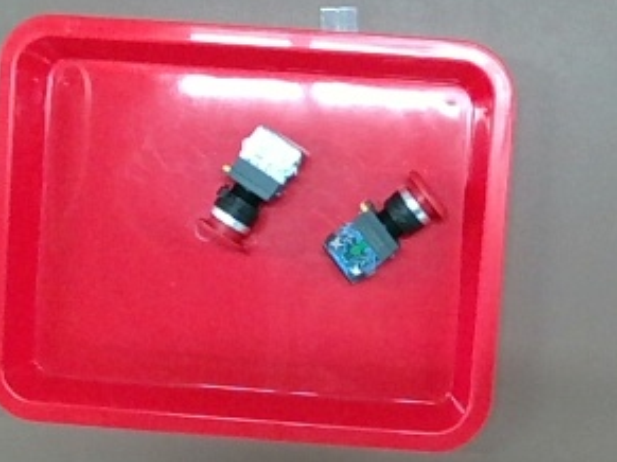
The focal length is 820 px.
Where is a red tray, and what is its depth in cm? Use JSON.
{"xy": [124, 321], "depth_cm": 55.9}
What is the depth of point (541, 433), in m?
0.56
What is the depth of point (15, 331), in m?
0.54
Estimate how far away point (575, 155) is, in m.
0.55
